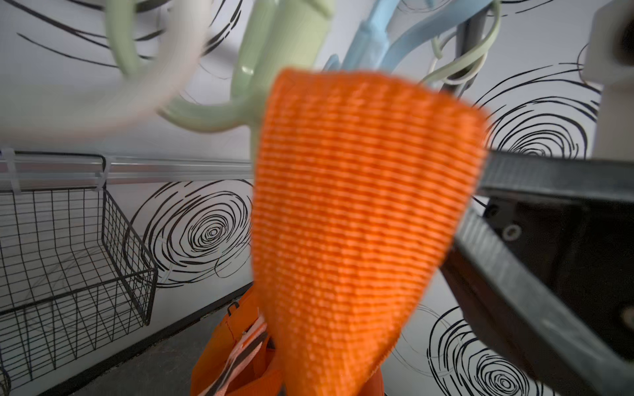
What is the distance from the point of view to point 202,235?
1.701 feet

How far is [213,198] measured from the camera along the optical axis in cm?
48.6

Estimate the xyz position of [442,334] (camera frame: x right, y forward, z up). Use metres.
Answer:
(0.048, 0.084, -0.047)

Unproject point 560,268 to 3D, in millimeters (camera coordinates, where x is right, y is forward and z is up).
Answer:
(84, 75, -22)

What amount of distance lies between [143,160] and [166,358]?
33.8 cm

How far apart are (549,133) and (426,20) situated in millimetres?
526

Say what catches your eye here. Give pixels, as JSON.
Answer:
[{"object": "green hook", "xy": [254, 89]}, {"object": "black wire basket", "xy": [68, 256]}]

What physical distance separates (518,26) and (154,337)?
1.037 m

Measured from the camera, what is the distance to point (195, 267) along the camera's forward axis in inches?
21.77

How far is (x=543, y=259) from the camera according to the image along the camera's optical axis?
0.258ft

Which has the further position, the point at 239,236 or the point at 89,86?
the point at 239,236

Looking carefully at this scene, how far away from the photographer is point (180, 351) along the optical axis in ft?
0.253

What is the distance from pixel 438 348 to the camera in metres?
0.087

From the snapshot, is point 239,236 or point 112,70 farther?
point 239,236

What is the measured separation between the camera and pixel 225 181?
489 mm

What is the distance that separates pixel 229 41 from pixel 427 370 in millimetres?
842

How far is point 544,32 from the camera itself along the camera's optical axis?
43.7 centimetres

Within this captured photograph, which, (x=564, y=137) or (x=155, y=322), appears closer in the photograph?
(x=564, y=137)
